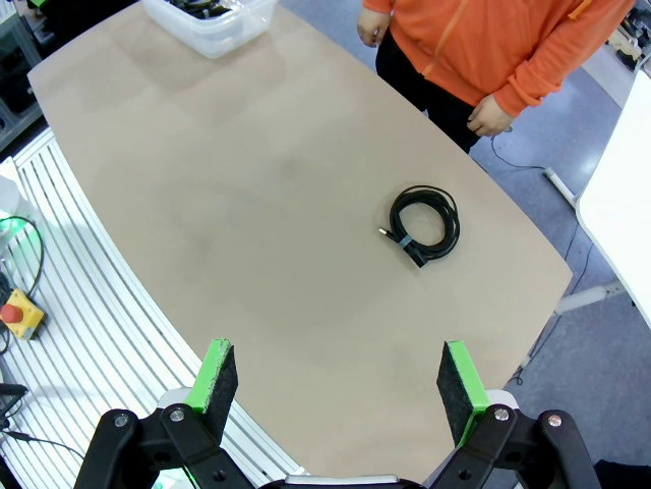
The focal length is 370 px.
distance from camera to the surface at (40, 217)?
662 mm
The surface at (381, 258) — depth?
582 mm
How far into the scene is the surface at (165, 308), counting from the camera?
512 mm
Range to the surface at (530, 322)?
584 mm
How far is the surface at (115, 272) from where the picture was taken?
652 mm
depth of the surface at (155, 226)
549 mm
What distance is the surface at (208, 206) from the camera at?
571 mm
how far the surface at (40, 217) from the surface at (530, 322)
1047 mm
